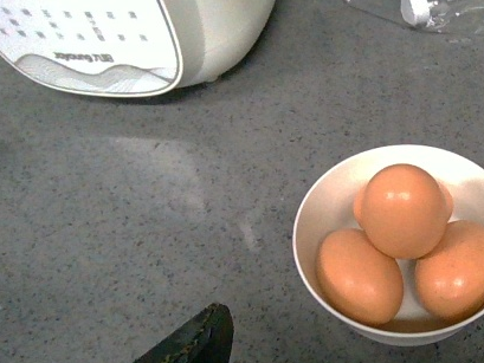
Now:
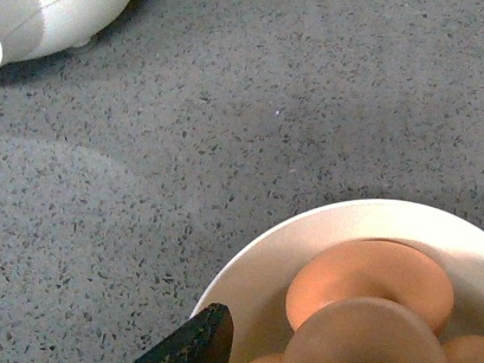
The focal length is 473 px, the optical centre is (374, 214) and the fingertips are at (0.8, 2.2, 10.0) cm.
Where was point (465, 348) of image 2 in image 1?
[459, 224]
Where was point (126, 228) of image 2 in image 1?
[245, 182]
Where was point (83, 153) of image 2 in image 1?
[216, 140]
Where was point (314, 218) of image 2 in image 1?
[368, 155]
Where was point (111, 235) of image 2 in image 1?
[236, 186]
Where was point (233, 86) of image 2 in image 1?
[311, 104]
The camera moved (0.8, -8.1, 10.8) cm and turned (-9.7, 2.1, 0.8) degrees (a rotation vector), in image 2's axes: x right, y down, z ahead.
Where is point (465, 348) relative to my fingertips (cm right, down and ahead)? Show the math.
Match in image 1: (459, 224)
Lens distortion: small
Without the rotation = (459, 224) rotated by (9.7, -2.1, -0.8) degrees = (442, 142)
Parallax in y = 142 - 348 = -206 px
Pixels from centre = 142 - 214 = -72 px
Depth = (focal length * move down - pixels from centre * move ahead) / parallax = (473 * (-8.1) - (-72) * 10.8) / (-206) = (-3831.3 - (-777.6)) / (-206) = -3053.7 / (-206) = 14.8 cm
Right of the camera = (x - centre x) * depth / focal length = (465 - 374) * 14.8 / 473 = 2.8 cm
Down from the camera = (y - centre y) * depth / focal length = (348 - 214) * 14.8 / 473 = 4.2 cm
From the fingertips = (right, down, depth) - fingertips = (2.8, 4.2, 14.8) - (0.8, 2.2, 10.0) = (2.0, 2.0, 4.8) cm
Is that point where the fingertips would close? no
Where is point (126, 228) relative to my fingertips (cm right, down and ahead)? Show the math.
Match in image 1: (245, 182)
Lens distortion: small
Without the rotation = (245, 182) rotated by (9.7, -2.1, -0.8) degrees = (221, 101)
Parallax in y = 101 - 228 = -127 px
Pixels from centre = 101 - 214 = -113 px
Depth = (focal length * move down - pixels from centre * move ahead) / parallax = (473 * (-8.1) - (-113) * 10.8) / (-127) = (-3831.3 - (-1220.4)) / (-127) = -2610.9 / (-127) = 20.6 cm
Right of the camera = (x - centre x) * depth / focal length = (126 - 374) * 20.6 / 473 = -10.8 cm
Down from the camera = (y - centre y) * depth / focal length = (228 - 214) * 20.6 / 473 = 0.6 cm
From the fingertips = (right, down, depth) - fingertips = (-10.8, 0.6, 20.6) - (0.8, 2.2, 10.0) = (-11.6, -1.6, 10.6) cm
Is that point where the fingertips would close? no
